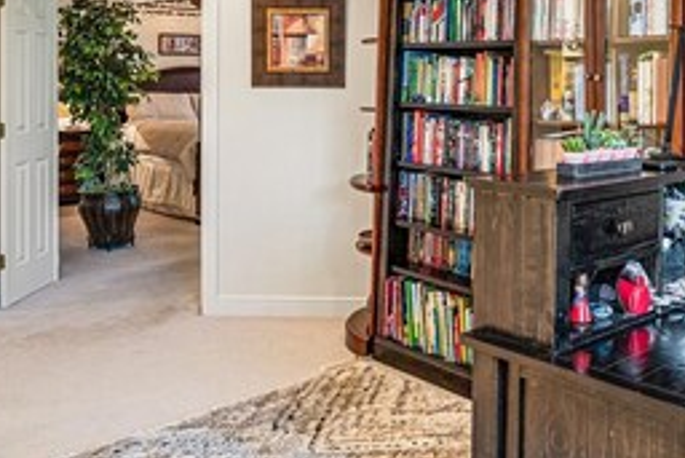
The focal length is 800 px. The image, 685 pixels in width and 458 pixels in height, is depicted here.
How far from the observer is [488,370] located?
1.85 metres

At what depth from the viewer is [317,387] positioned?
11.8ft

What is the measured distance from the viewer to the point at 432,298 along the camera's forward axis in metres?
3.52

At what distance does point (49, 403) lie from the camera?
3.57 meters

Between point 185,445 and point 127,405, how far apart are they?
1.62ft

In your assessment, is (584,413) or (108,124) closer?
(584,413)

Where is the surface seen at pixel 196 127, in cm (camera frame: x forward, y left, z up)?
(802, 140, 103)

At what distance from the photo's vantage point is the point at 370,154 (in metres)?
3.90

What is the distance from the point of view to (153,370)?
12.7ft

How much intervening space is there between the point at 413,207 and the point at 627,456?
2.12 metres

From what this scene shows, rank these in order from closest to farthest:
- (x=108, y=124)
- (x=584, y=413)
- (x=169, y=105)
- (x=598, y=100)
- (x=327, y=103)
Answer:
(x=584, y=413)
(x=598, y=100)
(x=327, y=103)
(x=108, y=124)
(x=169, y=105)

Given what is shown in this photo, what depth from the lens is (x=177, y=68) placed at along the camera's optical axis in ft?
31.7

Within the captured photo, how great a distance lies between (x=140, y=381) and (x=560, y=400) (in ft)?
7.91

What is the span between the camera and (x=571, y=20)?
285 cm

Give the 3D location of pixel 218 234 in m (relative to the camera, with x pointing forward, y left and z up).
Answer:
(4.58, 0.66, 0.00)

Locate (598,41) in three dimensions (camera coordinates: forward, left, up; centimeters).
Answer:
(276, -92, 67)

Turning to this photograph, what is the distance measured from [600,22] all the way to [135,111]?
23.1ft

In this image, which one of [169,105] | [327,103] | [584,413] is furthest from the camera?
[169,105]

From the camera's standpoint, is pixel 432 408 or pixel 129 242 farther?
pixel 129 242

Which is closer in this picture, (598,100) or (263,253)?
(598,100)

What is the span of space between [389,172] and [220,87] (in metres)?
1.31

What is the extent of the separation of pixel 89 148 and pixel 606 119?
435 cm

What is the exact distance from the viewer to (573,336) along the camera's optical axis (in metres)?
1.77
